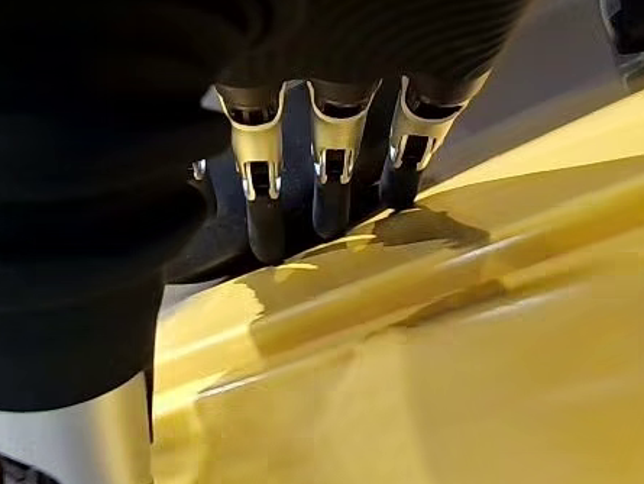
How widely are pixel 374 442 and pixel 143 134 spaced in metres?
0.074

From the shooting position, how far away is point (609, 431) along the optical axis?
77 mm

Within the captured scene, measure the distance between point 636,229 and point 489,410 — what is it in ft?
0.135

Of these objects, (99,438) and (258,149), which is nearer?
(99,438)

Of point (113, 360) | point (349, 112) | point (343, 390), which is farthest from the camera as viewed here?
point (349, 112)

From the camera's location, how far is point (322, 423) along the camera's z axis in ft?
0.312

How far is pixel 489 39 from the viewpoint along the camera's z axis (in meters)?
0.079

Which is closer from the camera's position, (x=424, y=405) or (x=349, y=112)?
(x=424, y=405)

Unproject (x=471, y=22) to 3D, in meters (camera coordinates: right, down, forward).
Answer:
(0.022, -0.032, 0.073)

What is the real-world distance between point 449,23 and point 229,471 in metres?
0.100

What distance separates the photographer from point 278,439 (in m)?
0.098

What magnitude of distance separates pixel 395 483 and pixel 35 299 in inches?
2.96

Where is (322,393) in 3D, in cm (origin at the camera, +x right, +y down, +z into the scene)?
(0.0, 3.2, 9.5)

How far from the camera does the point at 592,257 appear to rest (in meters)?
0.080

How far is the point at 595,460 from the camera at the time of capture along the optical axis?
7.7 cm

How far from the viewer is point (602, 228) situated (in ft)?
0.292

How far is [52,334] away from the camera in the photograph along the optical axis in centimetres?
5.9

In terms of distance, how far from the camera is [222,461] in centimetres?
10.3

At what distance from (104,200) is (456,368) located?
67 mm

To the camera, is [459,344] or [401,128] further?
[401,128]

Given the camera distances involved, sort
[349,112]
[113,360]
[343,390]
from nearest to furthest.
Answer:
[113,360] → [343,390] → [349,112]

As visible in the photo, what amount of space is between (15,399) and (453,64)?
3.50 inches

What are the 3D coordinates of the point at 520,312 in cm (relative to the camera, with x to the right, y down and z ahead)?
(3.5, 1.3, 8.3)
